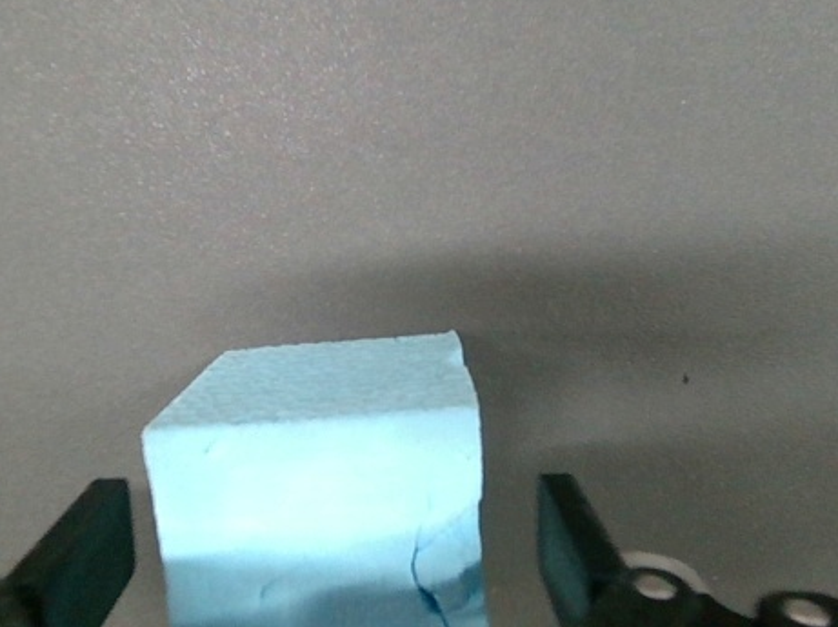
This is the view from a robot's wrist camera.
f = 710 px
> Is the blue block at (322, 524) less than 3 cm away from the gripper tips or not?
No
